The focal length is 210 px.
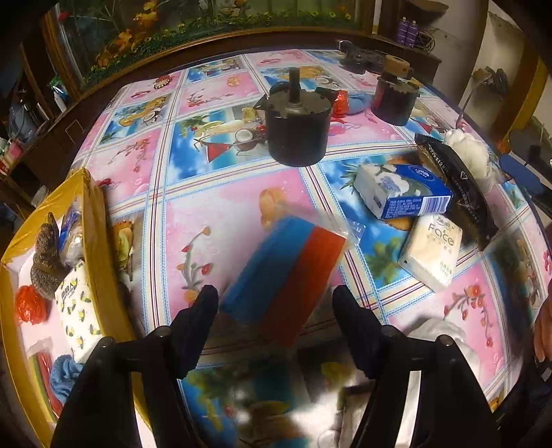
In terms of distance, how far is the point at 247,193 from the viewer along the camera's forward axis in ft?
0.593

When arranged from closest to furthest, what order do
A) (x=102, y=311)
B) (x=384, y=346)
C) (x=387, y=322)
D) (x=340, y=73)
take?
(x=384, y=346), (x=102, y=311), (x=387, y=322), (x=340, y=73)

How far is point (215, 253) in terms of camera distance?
0.512 ft

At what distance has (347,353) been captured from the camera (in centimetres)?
11.8

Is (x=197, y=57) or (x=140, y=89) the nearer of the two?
(x=140, y=89)

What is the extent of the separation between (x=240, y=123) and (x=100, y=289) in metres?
0.227

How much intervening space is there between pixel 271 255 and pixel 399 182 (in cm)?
10.7

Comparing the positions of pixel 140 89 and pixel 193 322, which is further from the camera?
pixel 140 89

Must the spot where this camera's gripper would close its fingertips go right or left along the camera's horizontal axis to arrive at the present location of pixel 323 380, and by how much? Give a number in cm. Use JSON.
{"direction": "right", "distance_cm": 3.1}

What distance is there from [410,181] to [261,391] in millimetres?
183

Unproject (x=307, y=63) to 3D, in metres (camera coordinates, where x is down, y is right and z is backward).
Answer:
(-0.357, 0.067, -0.342)

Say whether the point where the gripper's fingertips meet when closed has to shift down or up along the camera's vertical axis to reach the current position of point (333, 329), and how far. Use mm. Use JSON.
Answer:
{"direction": "down", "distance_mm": 30}

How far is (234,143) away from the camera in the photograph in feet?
0.703

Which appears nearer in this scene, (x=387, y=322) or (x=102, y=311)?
(x=102, y=311)

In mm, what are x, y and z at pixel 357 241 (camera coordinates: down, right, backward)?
(7, 63, -155)

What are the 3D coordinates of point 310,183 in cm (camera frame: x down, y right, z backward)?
(-4.3, 3.1, -18.3)

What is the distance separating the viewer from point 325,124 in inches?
6.27

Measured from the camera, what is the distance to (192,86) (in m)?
0.312

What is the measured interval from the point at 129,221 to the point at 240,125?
6.50 inches

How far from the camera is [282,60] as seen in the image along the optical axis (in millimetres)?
357

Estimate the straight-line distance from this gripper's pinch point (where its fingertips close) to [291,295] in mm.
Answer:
20

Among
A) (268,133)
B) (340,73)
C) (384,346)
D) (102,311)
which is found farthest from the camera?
(340,73)

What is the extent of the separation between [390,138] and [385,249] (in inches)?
6.02

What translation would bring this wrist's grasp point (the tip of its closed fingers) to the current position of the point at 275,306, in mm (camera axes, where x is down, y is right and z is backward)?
(5, 0, 21)

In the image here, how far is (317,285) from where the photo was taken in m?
0.116

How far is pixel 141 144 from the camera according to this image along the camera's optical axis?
231 millimetres

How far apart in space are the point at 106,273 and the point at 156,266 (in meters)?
0.045
